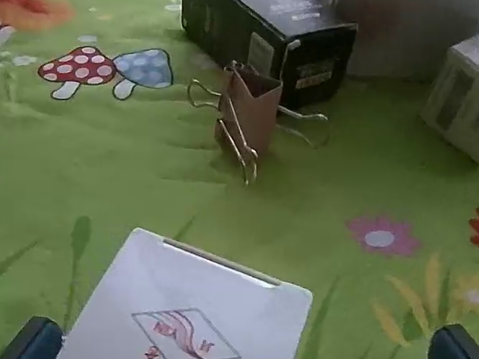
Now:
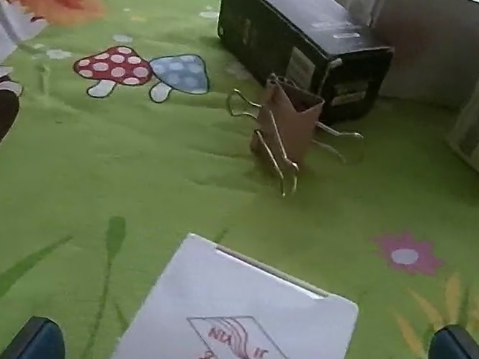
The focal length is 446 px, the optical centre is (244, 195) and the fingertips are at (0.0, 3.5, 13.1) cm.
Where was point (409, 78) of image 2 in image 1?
[377, 55]
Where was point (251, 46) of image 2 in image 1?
[213, 35]
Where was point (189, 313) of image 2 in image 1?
[133, 309]
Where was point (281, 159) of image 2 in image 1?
[242, 147]
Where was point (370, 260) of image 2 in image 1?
[344, 244]
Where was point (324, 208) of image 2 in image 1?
[294, 195]
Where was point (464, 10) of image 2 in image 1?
out of view
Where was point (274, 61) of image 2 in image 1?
[236, 48]
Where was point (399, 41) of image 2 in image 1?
[364, 18]
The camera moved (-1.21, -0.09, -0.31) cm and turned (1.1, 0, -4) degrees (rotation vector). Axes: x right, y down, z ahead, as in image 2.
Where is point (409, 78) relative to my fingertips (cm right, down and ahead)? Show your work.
Match in image 1: (377, 55)
Lens distortion: large, but it has little effect on this depth
With the camera's turn undone = (377, 55) rotated by (-1.1, 0, 4) degrees = (385, 74)
Parallax in x = 385 − 409 = -24 px
Pixels from centre = 385 − 244 = 141 px
Depth = (focal length × move right − pixels from centre × move ahead) / parallax = (446 × (-1.21) − 141 × (-0.31)) / (-24) = (-539.66 − (-43.71)) / (-24) = -495.95 / (-24) = 20.7 cm
Right of the camera ≈ 8.3 cm
Down from the camera ≈ -5.8 cm
From the fingertips = (right, down, depth) − fingertips = (8.3, -5.8, 20.7) − (0.0, 3.5, 13.1) = (8.3, -9.3, 7.6) cm
Between the fingers? no
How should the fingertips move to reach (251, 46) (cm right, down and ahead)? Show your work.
Match in image 1: (213, 35)
Lens distortion: small
With the camera's turn undone = (213, 35) rotated by (-1.1, 0, 4) degrees = (224, 43)
Parallax in x = 224 − 251 = -27 px
Pixels from centre = 224 − 244 = -20 px
Depth = (focal length × move right − pixels from centre × move ahead) / parallax = (446 × (-1.21) − (-20) × (-0.31)) / (-27) = (-539.66 − 6.2) / (-27) = -545.86 / (-27) = 20.2 cm
Right of the camera ≈ 0.3 cm
Down from the camera ≈ -7.0 cm
From the fingertips = (right, down, depth) − fingertips = (0.3, -7.0, 20.2) − (0.0, 3.5, 13.1) = (0.3, -10.5, 7.1) cm
Between the fingers? no
